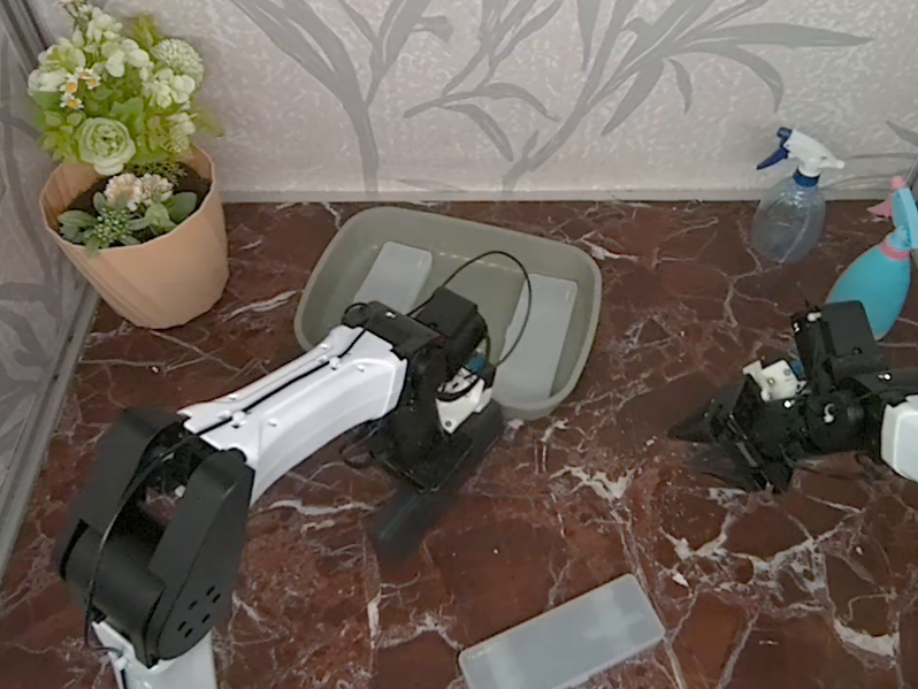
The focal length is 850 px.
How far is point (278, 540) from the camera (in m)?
0.91
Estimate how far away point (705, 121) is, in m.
1.19
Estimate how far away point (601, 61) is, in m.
1.11
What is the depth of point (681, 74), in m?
1.12
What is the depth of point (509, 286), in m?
1.14
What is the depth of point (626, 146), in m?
1.22
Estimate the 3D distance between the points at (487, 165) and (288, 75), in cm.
30.9
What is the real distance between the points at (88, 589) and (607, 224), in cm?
86.9
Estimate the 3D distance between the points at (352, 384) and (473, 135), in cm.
65.7
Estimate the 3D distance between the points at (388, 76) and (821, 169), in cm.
56.8
